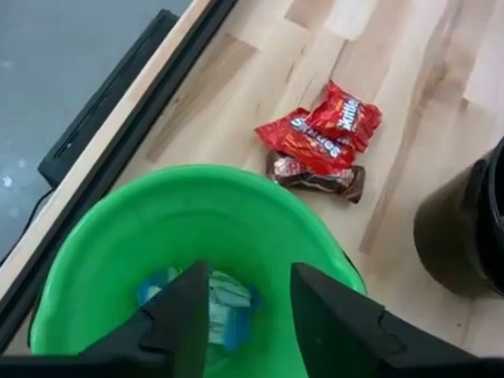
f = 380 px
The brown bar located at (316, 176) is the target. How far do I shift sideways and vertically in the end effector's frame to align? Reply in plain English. It's 8.0 cm right and 3.2 cm down in the gripper's frame.
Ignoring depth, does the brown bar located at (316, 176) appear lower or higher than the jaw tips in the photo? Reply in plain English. The brown bar located at (316, 176) is higher in the photo.
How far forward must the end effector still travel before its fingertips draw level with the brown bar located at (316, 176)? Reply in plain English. 23.9 cm ahead.
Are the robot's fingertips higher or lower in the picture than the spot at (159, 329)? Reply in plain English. The robot's fingertips are higher in the picture.
